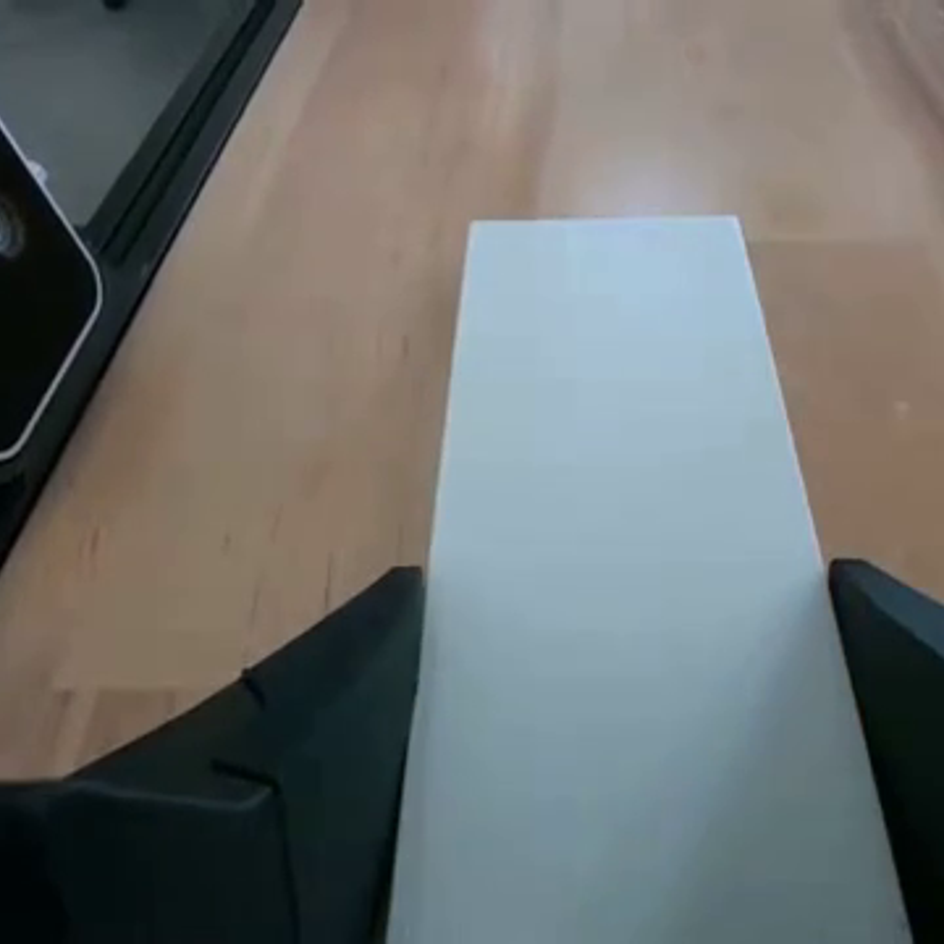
fingertips—the plain white cover at [643, 808] distance? Measure in cm. A rough figure will do.
3 cm
